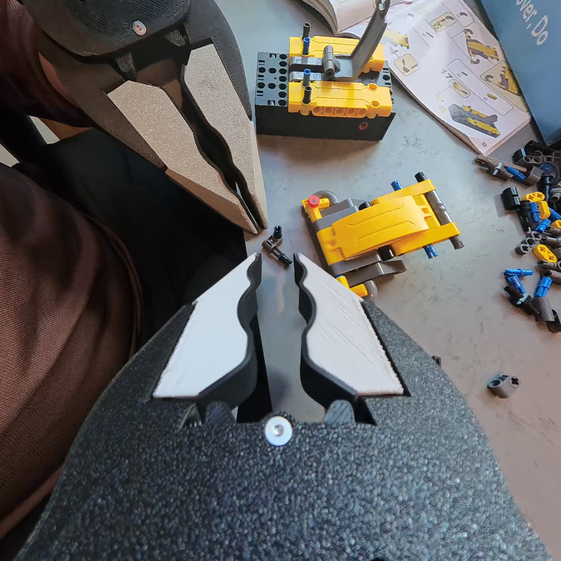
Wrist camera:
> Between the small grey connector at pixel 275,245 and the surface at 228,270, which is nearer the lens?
small grey connector at pixel 275,245
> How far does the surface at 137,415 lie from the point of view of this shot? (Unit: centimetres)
5.8
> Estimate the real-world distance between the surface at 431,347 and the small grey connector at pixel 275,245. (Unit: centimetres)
12.1
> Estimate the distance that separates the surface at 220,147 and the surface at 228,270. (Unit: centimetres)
10.1
